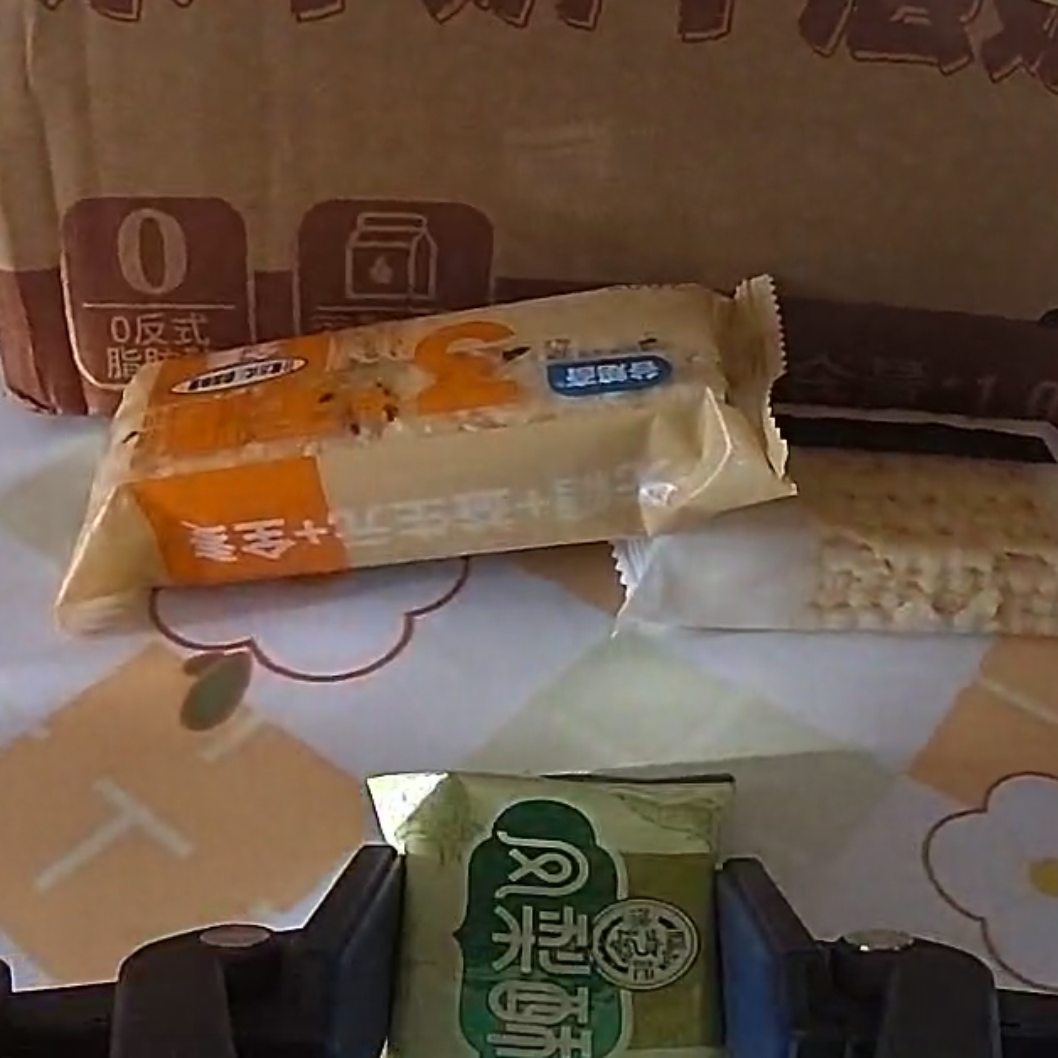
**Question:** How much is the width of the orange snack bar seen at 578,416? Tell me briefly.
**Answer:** The width across the orange snack bar seen at 578,416 works out to 0.040 m.

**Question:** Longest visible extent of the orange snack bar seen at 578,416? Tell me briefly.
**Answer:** Measured along its longest side, the orange snack bar seen at 578,416 is about 0.110 m.

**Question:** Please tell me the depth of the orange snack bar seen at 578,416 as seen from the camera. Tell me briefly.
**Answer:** The orange snack bar seen at 578,416 has a depth from the camera of 0.189 m.

